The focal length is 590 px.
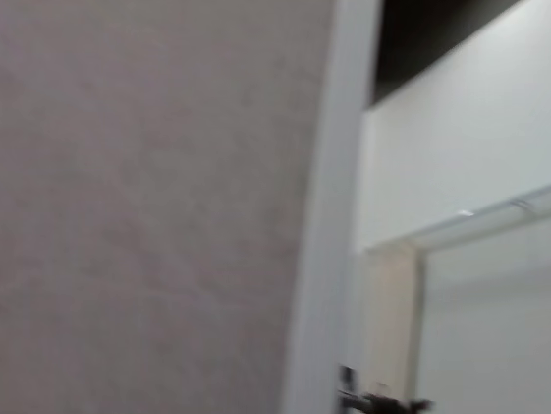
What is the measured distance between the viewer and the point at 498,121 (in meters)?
3.230

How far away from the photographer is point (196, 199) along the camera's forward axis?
0.691m

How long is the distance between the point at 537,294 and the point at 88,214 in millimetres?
2551

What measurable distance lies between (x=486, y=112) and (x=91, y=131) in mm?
3035

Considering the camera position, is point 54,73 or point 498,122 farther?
point 498,122

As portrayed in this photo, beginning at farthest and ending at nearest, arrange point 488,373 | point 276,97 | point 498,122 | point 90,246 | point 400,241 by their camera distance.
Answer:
1. point 400,241
2. point 498,122
3. point 488,373
4. point 276,97
5. point 90,246

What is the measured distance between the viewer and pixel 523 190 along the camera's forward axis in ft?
9.596

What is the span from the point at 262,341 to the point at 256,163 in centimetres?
21.5

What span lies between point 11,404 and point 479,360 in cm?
272.3

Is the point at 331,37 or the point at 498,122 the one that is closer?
the point at 331,37

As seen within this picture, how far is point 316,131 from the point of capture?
78.3 centimetres

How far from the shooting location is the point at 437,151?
3.607 meters

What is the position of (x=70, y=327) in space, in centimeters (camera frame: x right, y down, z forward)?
(-20.4, 12.0, 60.0)

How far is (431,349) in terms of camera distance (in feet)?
10.617

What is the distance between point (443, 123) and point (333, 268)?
3.126 meters

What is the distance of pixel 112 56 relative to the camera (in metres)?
0.705

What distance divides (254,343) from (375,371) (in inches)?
118.01

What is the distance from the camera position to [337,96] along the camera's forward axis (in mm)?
782

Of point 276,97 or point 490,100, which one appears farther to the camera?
point 490,100

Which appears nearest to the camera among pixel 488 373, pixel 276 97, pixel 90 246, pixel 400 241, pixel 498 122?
pixel 90 246

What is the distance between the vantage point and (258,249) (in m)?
0.703

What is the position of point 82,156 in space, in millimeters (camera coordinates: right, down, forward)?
(-212, -55, 656)

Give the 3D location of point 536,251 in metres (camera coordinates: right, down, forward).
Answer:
(1.225, 0.207, 2.805)
